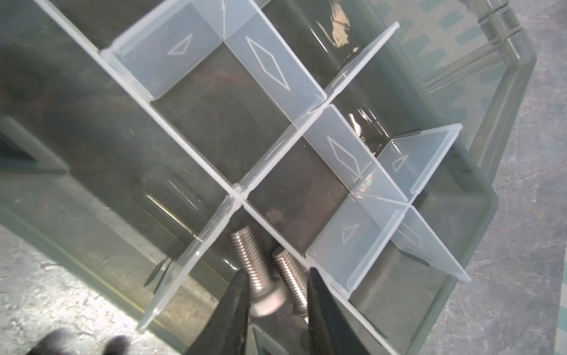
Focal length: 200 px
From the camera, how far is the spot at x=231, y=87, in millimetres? Its depth is about 140 mm.
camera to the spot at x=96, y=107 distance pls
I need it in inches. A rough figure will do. Somewhere near 5 in.
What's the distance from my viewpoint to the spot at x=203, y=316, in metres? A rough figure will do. It's about 0.14 m away.
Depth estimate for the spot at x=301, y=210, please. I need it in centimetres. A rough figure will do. It's 15 cm away.
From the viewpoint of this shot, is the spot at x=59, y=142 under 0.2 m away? yes
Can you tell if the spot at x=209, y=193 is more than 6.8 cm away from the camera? yes
